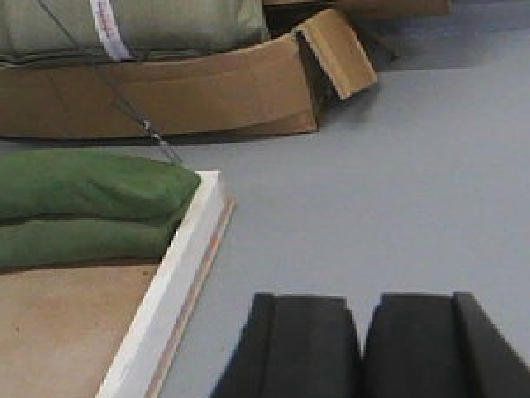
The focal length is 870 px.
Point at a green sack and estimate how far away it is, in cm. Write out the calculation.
Location: (36, 182)
Opposite edges: (69, 150), (69, 213)
Apparent size = 213 − 150 = 63 px
Physical size ≈ 12.5 cm
Distance from the camera = focal length × physical size ÷ apparent size = 870 × 12.5 ÷ 63 = 172.6 cm
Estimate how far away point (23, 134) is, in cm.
217.7
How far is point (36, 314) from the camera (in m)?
1.550
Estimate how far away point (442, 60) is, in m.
2.333
